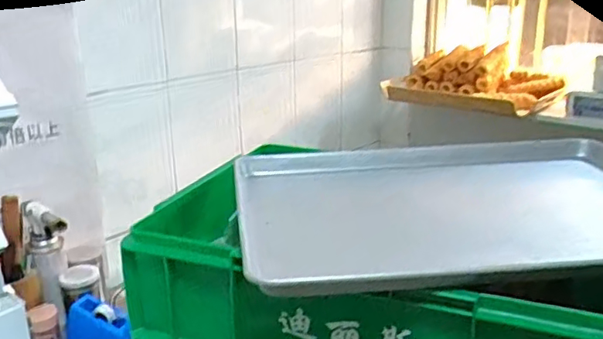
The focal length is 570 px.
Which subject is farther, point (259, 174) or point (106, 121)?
point (106, 121)

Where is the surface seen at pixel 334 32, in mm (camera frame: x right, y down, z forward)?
(91, -378, 1579)

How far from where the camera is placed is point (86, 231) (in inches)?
43.47

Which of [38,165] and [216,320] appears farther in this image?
[38,165]

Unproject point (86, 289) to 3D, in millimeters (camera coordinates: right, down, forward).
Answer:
(-374, 207, 989)

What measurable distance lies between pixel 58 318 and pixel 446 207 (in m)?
0.738

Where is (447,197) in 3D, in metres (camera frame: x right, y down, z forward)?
(0.287, 0.055, 1.118)

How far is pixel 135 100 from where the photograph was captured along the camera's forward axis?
113.7 cm

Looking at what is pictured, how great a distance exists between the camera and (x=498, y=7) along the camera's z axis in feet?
5.694

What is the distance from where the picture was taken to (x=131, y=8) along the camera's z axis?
3.544 ft

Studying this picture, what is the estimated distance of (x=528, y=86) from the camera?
4.396 ft

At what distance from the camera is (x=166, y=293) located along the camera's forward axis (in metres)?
0.681

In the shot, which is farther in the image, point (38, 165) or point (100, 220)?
point (100, 220)

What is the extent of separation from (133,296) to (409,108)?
43.71 inches

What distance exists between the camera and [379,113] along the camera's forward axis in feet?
5.688

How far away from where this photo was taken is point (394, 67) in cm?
168.0

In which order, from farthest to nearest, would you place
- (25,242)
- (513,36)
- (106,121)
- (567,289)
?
1. (513,36)
2. (106,121)
3. (25,242)
4. (567,289)

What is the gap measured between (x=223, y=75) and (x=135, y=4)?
0.861ft

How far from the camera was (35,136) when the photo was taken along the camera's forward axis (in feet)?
3.320

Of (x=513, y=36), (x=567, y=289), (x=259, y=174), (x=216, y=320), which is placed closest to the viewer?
(x=216, y=320)

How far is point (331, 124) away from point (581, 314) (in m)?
1.128

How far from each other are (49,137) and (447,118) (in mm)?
992

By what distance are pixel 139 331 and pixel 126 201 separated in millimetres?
490
